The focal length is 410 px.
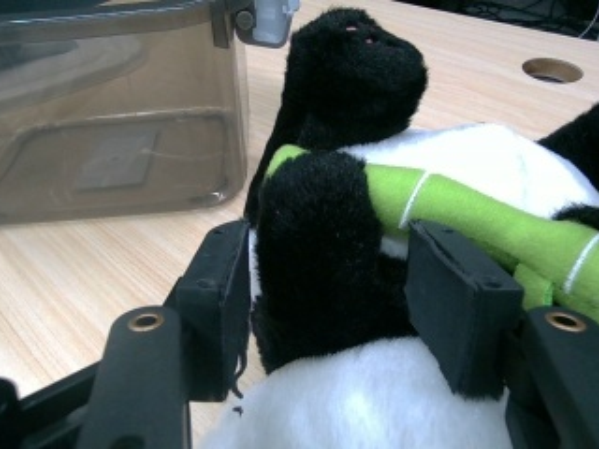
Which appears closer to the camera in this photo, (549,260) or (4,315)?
(549,260)

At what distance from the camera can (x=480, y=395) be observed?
6.9 centimetres

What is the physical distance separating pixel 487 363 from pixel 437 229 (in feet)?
0.094

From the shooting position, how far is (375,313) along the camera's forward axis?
0.310 feet

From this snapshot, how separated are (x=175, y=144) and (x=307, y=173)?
0.154 metres

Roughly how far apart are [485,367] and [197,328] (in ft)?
0.160

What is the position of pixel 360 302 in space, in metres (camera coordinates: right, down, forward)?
(0.014, 0.018, 0.093)

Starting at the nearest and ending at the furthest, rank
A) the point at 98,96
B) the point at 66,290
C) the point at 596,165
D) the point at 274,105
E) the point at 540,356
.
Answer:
the point at 540,356 < the point at 596,165 < the point at 98,96 < the point at 66,290 < the point at 274,105

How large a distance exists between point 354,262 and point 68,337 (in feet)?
0.582

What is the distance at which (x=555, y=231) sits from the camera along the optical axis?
78 mm

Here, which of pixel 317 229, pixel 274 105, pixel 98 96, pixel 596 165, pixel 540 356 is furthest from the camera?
pixel 274 105

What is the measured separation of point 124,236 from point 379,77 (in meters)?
0.200

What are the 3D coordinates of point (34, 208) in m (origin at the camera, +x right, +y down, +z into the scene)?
(-0.162, -0.010, 0.245)

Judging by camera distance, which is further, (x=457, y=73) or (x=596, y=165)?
(x=457, y=73)

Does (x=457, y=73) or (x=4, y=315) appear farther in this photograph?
(x=457, y=73)

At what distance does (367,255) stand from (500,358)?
0.113ft

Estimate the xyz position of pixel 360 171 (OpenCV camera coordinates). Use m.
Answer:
(0.014, -0.012, 0.094)

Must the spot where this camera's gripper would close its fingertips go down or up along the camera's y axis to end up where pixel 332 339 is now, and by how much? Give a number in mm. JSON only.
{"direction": "down", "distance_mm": 20}

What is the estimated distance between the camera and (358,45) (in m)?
0.106

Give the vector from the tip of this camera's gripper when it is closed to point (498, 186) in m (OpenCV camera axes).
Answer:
(0.049, -0.017, 0.002)

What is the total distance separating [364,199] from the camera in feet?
0.302

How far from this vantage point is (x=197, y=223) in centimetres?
25.6

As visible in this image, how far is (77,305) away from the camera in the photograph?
0.217 metres

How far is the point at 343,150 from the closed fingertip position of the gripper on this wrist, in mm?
30

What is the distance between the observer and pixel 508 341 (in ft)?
0.214

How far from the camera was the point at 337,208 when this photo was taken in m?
0.090

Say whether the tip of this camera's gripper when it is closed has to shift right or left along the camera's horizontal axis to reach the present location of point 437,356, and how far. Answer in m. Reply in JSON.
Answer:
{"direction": "right", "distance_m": 0.019}
